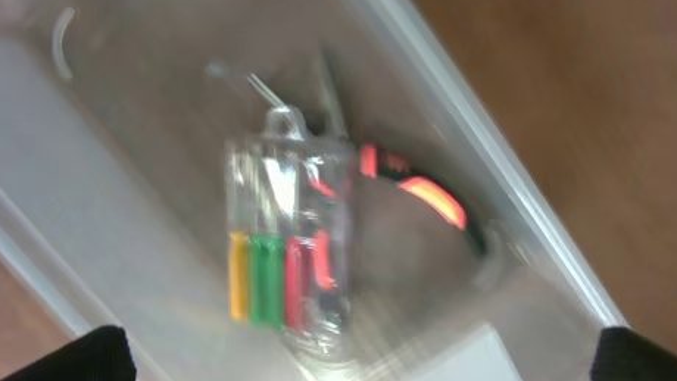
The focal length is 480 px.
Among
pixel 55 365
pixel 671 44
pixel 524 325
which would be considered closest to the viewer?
pixel 55 365

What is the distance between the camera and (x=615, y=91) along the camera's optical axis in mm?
263

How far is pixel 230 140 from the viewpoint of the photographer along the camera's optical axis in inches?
11.14

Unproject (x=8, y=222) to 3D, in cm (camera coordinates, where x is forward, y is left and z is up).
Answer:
(21.0, 14.1, -1.4)

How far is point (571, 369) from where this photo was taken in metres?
0.298

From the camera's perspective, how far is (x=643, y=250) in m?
0.281

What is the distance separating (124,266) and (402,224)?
17.6 centimetres

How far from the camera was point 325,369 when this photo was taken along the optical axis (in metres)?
0.311

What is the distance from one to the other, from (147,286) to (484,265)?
210 mm

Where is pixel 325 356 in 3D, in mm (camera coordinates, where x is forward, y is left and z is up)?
(308, 8, -106)

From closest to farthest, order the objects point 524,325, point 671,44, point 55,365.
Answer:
1. point 55,365
2. point 671,44
3. point 524,325

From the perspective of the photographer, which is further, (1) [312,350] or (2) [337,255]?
(1) [312,350]

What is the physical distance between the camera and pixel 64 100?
0.286 meters

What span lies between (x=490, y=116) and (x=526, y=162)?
0.035 meters

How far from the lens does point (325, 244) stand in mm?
278

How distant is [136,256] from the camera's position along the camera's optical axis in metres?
0.304

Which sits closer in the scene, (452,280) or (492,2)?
(492,2)

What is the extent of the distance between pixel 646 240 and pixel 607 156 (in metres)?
0.059

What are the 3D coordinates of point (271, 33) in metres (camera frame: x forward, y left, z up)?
(0.268, 0.037, 0.089)

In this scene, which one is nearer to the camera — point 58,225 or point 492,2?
point 492,2

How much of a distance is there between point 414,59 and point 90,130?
0.195m

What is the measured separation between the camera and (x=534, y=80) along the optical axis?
0.867 ft

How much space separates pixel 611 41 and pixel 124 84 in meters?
0.279
